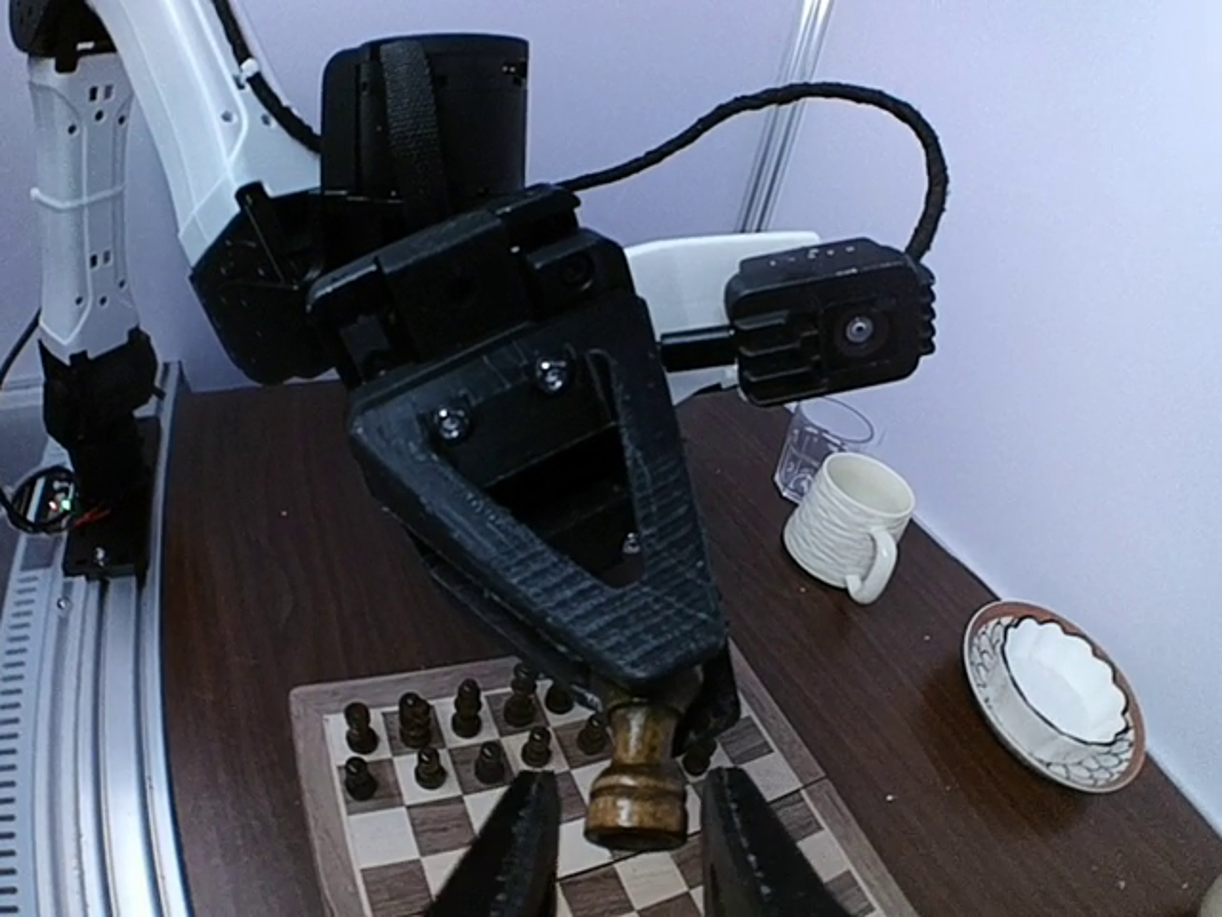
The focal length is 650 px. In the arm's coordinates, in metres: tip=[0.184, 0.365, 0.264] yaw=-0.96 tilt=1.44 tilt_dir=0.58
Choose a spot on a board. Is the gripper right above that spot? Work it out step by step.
Board: at (388, 849)
Going straight down, the gripper lands at: (631, 799)
Offset right in the image ~ -0.072 m
Offset up in the image ~ 0.071 m (as if seen from straight overhead; perspective puts the point's pixel below the landing spot)
Image right, in the arm's axes = (cos(yaw), sin(yaw)) = (cos(-0.96), sin(-0.96)) = (0.574, -0.819)
Image up, in the arm's axes = (-sin(yaw), cos(yaw)) = (0.819, 0.574)
Move = offset right * image right + offset up * image up = -0.072 * (0.574, -0.819) + 0.071 * (0.819, 0.574) = (0.017, 0.100) m
Goal = tip + move = (0.184, 0.365) + (0.017, 0.100) = (0.201, 0.465) m
Length of the move = sqrt(0.017**2 + 0.100**2) = 0.101 m
Lined up (within 0.02 m)? 0.101 >= 0.02, so no
